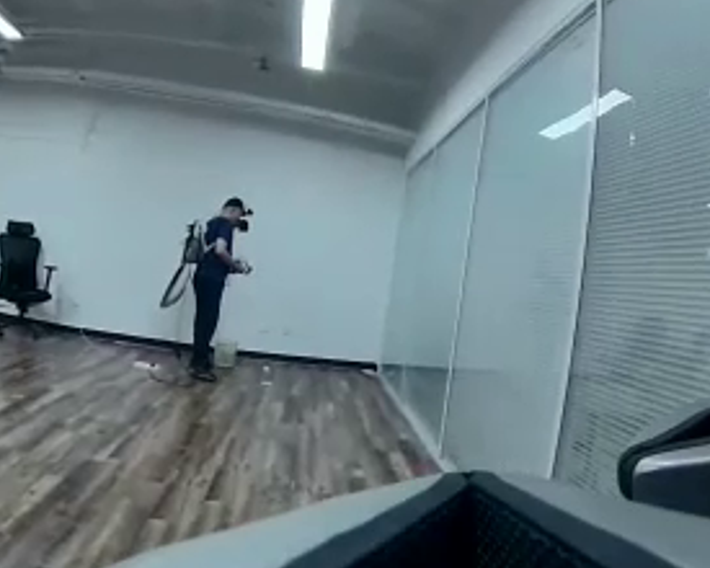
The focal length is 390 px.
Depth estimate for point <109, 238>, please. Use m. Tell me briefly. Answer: Roughly 4.26 metres.
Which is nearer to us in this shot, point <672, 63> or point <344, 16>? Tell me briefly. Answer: Point <672, 63> sits closer.
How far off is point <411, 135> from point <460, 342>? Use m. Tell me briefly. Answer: Around 2.73 metres.
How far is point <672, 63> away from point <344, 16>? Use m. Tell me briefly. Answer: Roughly 3.53 metres in a straight line.
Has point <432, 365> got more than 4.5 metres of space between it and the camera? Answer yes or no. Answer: no
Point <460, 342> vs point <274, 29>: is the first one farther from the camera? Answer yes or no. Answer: no
